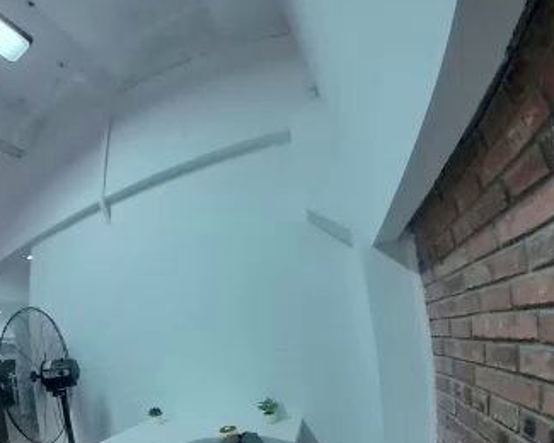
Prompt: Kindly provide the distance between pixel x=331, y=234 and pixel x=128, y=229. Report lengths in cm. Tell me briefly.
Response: The estimated distance from pixel x=128, y=229 to pixel x=331, y=234 is 114 centimeters.

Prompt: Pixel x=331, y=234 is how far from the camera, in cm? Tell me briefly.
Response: Pixel x=331, y=234 has a depth from the camera of 113 centimeters.

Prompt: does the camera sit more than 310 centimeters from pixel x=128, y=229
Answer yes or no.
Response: No.

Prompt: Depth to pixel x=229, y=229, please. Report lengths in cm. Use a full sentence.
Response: The distance from the camera to pixel x=229, y=229 comes out to 126 centimeters.

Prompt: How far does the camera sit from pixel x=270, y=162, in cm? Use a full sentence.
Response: From where the picture was taken, pixel x=270, y=162 is about 137 centimeters away.

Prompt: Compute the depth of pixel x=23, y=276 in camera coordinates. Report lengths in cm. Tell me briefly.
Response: Along the camera's viewing axis, pixel x=23, y=276 is 188 centimeters out.

